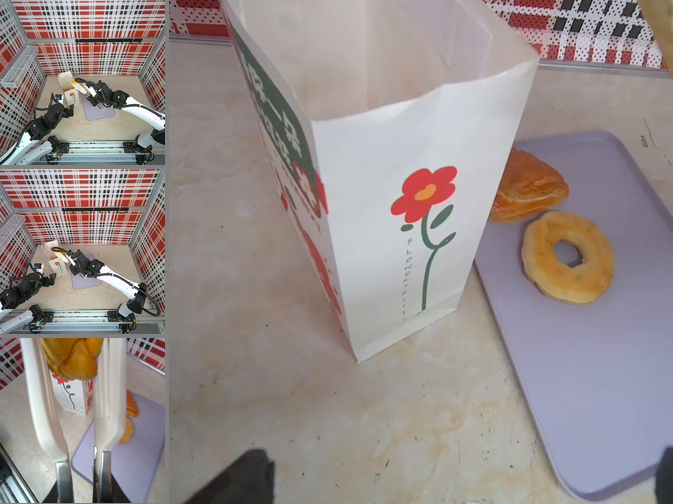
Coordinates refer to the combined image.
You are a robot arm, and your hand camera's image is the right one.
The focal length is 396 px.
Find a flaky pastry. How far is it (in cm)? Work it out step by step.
Pixel: (530, 185)
Endpoints: (523, 220), (543, 161)
Size in the image = √((543 - 523)² + (220 - 161)²) = 62 px
Actual size ≈ 7.0 cm
Distance from the camera = focal length · actual size / size in the image = 396 · 7.0 / 62 = 44.7 cm
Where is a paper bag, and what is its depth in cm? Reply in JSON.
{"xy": [397, 113], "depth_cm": 15.6}
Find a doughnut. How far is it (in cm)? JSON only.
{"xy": [567, 257], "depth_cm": 45.2}
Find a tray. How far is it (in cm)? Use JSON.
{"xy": [654, 374], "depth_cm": 39.8}
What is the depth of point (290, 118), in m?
0.17
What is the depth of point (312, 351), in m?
0.36
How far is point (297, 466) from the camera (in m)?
0.31
